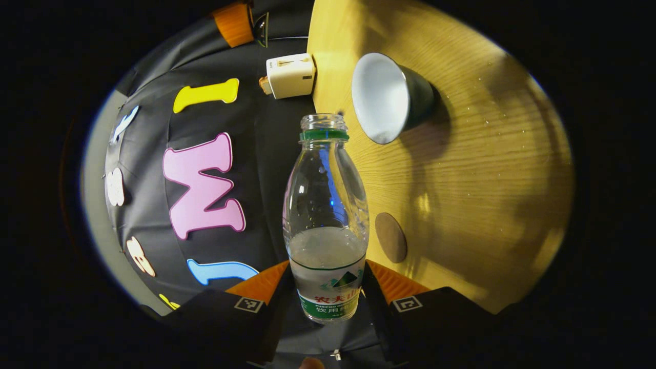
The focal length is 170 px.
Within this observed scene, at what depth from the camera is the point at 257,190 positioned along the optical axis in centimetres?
49.3

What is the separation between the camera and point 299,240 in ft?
0.320

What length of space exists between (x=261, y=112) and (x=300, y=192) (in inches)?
23.17

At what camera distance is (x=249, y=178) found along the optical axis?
489 mm

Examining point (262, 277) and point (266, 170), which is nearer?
point (262, 277)

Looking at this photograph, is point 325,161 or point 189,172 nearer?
point 325,161

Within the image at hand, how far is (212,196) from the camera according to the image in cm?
43.2

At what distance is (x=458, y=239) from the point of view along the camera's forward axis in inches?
3.98

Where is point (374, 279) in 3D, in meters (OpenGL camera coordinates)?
(0.032, -0.077, -0.103)

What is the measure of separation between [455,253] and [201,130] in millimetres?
734

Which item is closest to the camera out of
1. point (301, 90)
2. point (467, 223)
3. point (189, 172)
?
point (467, 223)

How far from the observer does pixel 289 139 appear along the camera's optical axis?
0.556 metres

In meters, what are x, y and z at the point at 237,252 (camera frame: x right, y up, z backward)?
(-0.307, -0.238, -0.440)

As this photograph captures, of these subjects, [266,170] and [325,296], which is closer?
[325,296]

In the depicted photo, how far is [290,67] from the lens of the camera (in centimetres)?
36.7

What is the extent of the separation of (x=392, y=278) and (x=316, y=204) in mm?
84

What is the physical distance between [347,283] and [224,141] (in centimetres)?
57.9

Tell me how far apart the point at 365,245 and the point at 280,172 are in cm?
47.5

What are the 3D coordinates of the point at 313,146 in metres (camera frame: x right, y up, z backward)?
(-0.011, 0.028, -0.097)

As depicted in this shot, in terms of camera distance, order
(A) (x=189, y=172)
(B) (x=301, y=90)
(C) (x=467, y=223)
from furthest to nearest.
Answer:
(B) (x=301, y=90) > (A) (x=189, y=172) > (C) (x=467, y=223)

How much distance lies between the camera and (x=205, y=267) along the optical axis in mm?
388

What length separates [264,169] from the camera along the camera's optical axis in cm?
51.0

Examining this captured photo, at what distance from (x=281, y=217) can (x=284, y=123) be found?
1.248 feet
